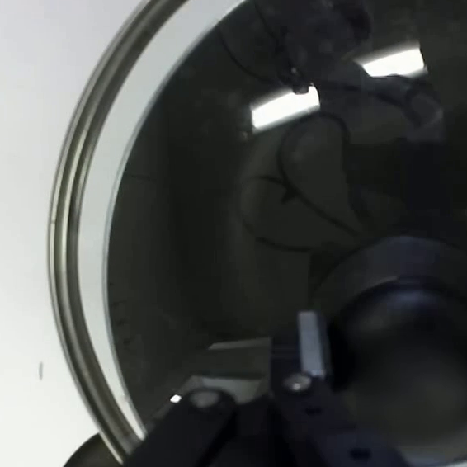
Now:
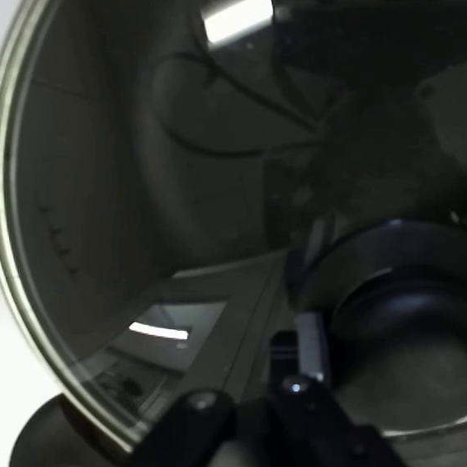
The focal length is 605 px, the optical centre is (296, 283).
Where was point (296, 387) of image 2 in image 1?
on the gripper
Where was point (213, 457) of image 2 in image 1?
on the gripper
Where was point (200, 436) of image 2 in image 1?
on the gripper
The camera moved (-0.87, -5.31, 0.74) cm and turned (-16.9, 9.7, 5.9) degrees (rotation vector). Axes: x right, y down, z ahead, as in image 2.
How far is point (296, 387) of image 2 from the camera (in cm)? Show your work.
Match in image 1: it moves with the camera, so can't triangulate
Depth by eye ≈ 12.4 cm
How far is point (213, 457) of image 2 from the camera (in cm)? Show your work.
Match in image 1: it moves with the camera, so can't triangulate
Depth by eye ≈ 10.7 cm
